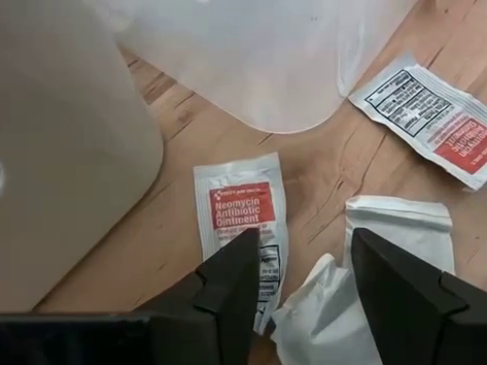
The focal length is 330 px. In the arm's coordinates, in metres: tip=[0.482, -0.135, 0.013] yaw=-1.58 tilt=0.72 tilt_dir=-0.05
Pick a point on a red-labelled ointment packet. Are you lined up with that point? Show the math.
Red-labelled ointment packet: pixel (241, 210)
Spot straight below the gripper: (307, 246)
Error right in the picture ≈ -0.022 m
Error up in the picture ≈ 0.013 m
Picture right, in the arm's axes = (cos(yaw), sin(yaw)) = (cos(-1.58), sin(-1.58)) = (-0.009, -1.000)
Picture up, in the arm's axes = (-sin(yaw), cos(yaw)) = (1.000, -0.009)
Move = error right * picture right + error up * picture up = -0.022 * (-0.009, -1.000) + 0.013 * (1.000, -0.009) = (0.013, 0.022) m
Goal = tip + move = (0.482, -0.135) + (0.013, 0.022) = (0.495, -0.113) m
Distance to move = sqrt(0.013^2 + 0.022^2) = 0.026 m
Lined up (within 0.02 m)? 0.026 >= 0.02, so no
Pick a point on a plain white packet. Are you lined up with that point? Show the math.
Plain white packet: pixel (397, 221)
Spot straight below the gripper: (307, 246)
Error right in the picture ≈ 0.031 m
Error up in the picture ≈ 0.008 m
Picture right, in the arm's axes = (cos(yaw), sin(yaw)) = (cos(-1.58), sin(-1.58)) = (-0.009, -1.000)
Picture up, in the arm's axes = (-sin(yaw), cos(yaw)) = (1.000, -0.009)
Move = error right * picture right + error up * picture up = 0.031 * (-0.009, -1.000) + 0.008 * (1.000, -0.009) = (0.008, -0.031) m
Goal = tip + move = (0.482, -0.135) + (0.008, -0.031) = (0.490, -0.166) m
Distance to move = sqrt(0.008^2 + (-0.031)^2) = 0.032 m
Lined up (within 0.02 m)? 0.032 >= 0.02, so no
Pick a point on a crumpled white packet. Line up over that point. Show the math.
Crumpled white packet: pixel (317, 310)
Spot straight below the gripper: (307, 246)
Error right in the picture ≈ 0.002 m
Error up in the picture ≈ -0.020 m
Picture right, in the arm's axes = (cos(yaw), sin(yaw)) = (cos(-1.58), sin(-1.58)) = (-0.009, -1.000)
Picture up, in the arm's axes = (-sin(yaw), cos(yaw)) = (1.000, -0.009)
Move = error right * picture right + error up * picture up = 0.002 * (-0.009, -1.000) + (-0.020) * (1.000, -0.009) = (-0.020, -0.002) m
Goal = tip + move = (0.482, -0.135) + (-0.020, -0.002) = (0.462, -0.137) m
Distance to move = sqrt((-0.020)^2 + (-0.002)^2) = 0.02010 m
Lined up before moving (within 0.02 m)? 0.02010 >= 0.02, so no
